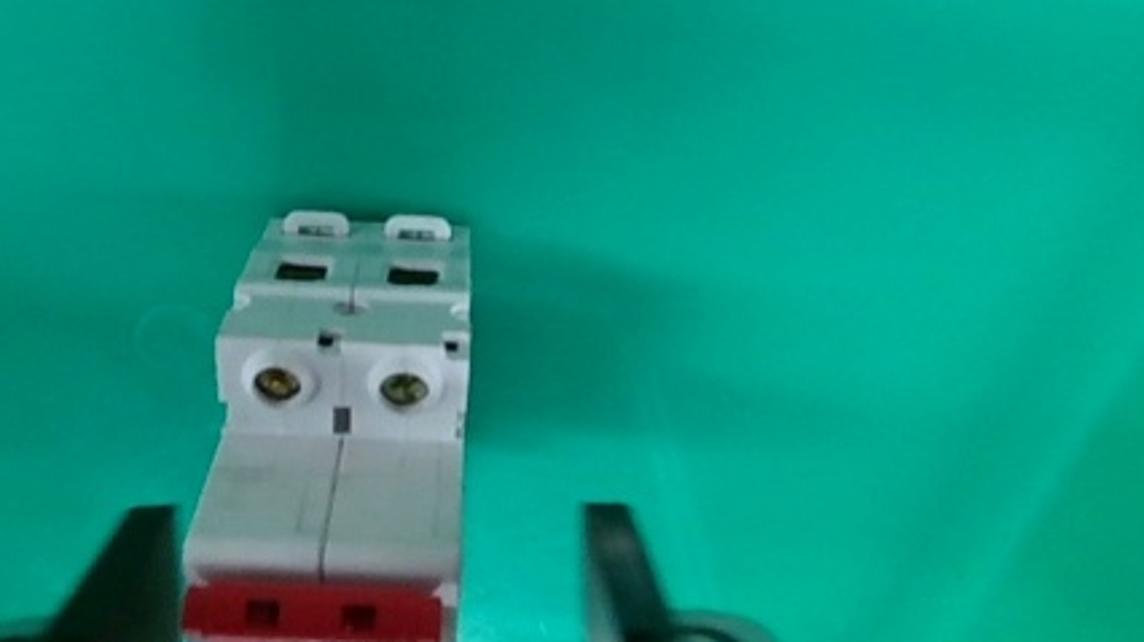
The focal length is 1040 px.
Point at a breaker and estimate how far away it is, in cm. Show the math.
Pixel: (323, 535)
Edge pixels: (204, 493), (459, 504)
Span in pixels = sqrt((459 - 204)^2 + (504 - 493)^2) = 255 px
True span ≈ 3.4 cm
Distance from the camera = focal length * true span / span in pixels = 1040 * 3.4 / 255 = 13.9 cm
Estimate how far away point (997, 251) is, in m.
0.180
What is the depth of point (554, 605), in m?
0.218
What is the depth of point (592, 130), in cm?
17.5
